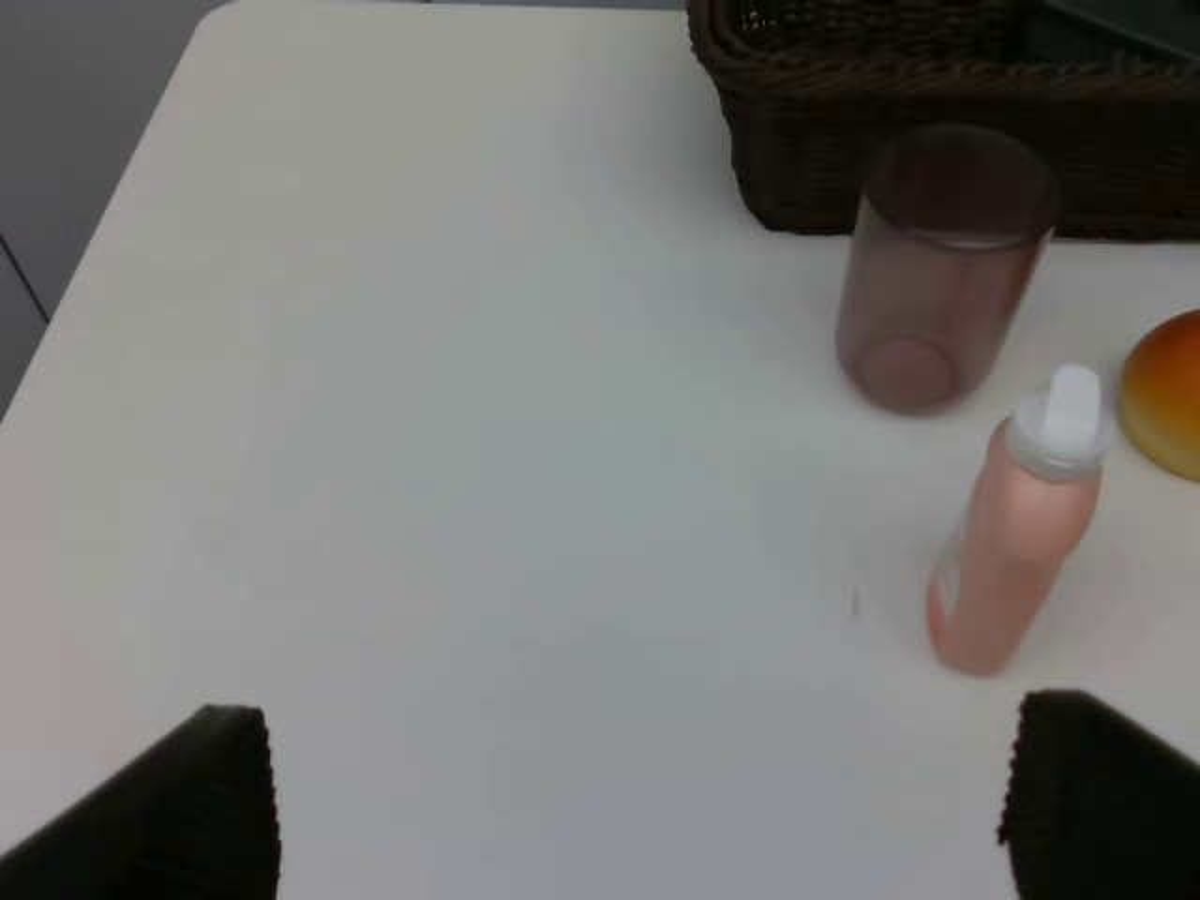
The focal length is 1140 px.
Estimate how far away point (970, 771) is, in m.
0.382
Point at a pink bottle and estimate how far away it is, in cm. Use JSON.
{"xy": [1035, 495], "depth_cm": 32.9}
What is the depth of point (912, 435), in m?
0.462
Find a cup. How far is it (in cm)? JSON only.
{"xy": [960, 205], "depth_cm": 39.9}
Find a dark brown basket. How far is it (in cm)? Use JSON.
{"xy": [818, 79], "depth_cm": 45.2}
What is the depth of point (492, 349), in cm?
49.3
